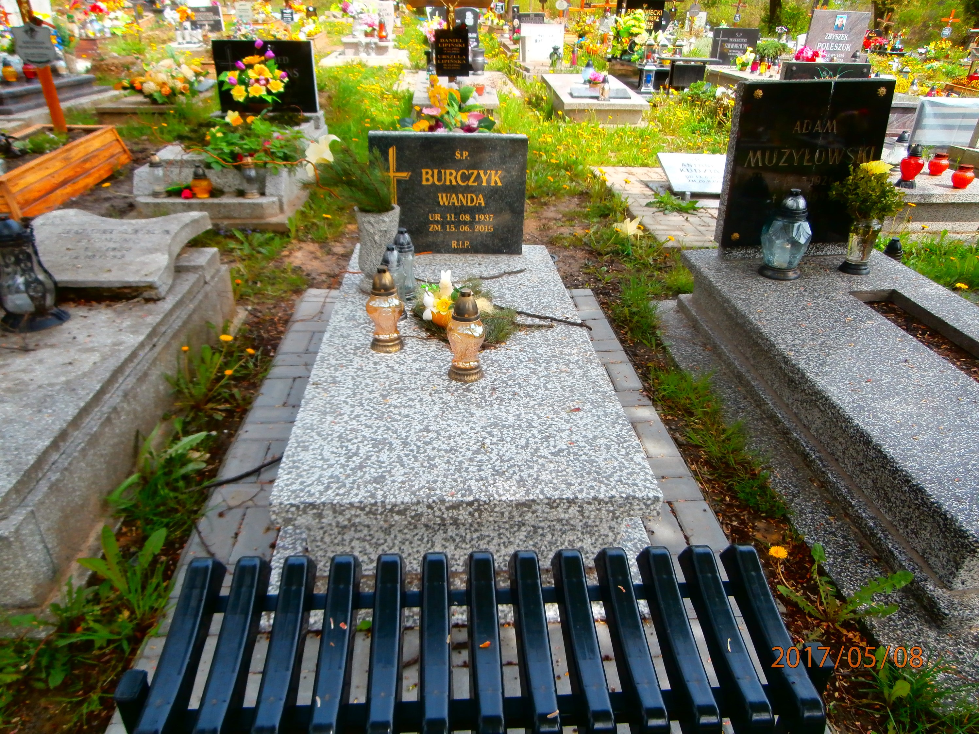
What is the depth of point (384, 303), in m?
1.895
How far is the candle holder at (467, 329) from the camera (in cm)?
184.6
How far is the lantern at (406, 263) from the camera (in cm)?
230.2
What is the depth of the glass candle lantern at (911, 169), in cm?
405.9
